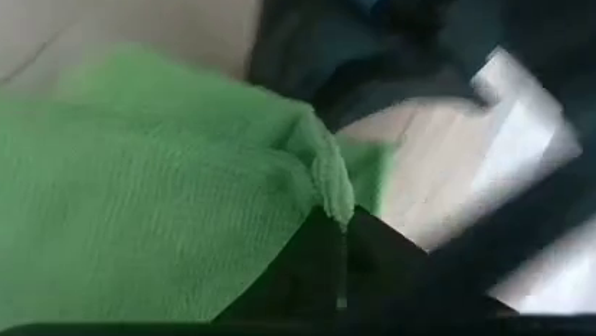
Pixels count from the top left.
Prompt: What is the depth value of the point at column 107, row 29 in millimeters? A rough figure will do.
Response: 133

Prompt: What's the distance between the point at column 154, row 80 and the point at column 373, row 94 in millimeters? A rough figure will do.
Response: 61

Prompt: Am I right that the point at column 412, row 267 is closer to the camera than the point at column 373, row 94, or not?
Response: yep

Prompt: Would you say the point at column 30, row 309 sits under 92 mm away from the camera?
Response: nope

